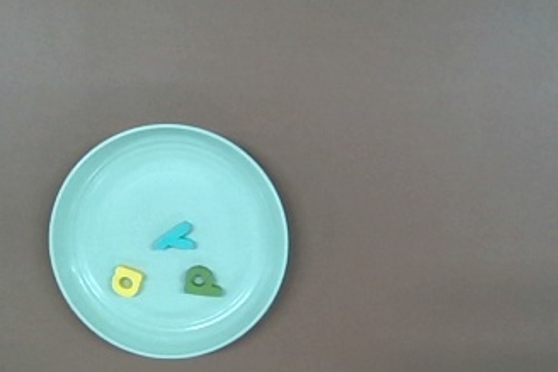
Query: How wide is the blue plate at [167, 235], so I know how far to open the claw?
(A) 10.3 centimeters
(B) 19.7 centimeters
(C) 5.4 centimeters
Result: B
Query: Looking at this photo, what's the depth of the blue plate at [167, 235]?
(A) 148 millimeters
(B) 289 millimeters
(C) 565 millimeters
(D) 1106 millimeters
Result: C
